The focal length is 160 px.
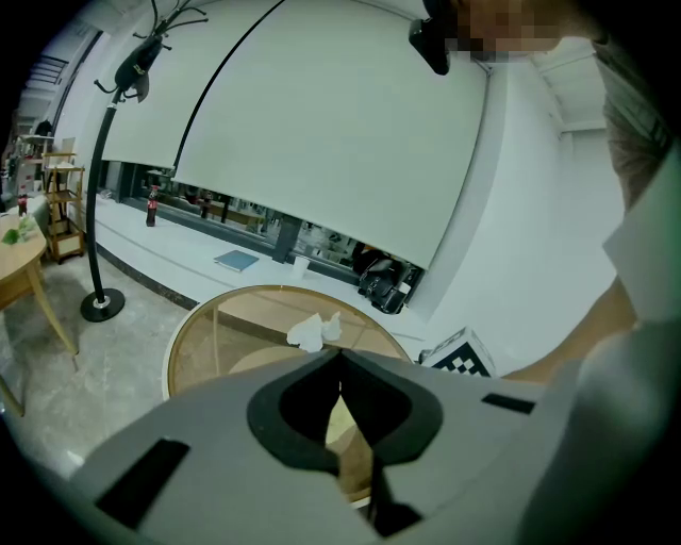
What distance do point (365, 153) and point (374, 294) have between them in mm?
761

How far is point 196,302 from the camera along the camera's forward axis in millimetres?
724

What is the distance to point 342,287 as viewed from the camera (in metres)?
0.960

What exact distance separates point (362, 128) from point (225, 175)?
0.777m

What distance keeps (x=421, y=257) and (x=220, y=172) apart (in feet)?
4.202

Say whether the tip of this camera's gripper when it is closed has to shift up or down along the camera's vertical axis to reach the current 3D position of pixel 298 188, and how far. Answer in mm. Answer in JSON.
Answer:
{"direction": "up", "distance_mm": 484}

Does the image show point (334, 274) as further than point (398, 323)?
Yes

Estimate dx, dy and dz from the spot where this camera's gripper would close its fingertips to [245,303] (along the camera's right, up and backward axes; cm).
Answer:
(-28.9, -4.0, -32.6)

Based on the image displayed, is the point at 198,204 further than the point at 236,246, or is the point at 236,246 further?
the point at 198,204

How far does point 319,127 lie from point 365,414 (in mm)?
1019

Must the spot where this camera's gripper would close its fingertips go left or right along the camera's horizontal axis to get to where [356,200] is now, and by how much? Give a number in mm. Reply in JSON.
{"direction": "right", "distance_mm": 84}

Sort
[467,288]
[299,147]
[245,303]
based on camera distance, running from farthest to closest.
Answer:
[467,288] > [299,147] > [245,303]

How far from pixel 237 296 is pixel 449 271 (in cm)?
102.8

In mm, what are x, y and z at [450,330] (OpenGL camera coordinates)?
(751, -393, -926)

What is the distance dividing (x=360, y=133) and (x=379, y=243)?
60.9 centimetres

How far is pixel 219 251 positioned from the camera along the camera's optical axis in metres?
0.750

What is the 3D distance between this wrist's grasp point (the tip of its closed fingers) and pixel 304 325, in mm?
296

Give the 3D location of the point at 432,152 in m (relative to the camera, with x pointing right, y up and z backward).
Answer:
(0.544, 0.702, -0.733)

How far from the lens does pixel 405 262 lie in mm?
898

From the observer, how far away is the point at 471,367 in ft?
0.407

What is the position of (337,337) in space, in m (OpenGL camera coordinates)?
(-0.005, -0.181, -0.425)

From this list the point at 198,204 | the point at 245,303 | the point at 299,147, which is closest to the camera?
the point at 245,303

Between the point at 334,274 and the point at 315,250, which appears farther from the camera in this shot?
the point at 315,250

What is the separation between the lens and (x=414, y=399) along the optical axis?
0.163 ft

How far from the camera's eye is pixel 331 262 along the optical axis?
112.8 centimetres

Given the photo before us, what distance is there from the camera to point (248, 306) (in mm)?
438

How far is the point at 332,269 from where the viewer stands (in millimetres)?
1040
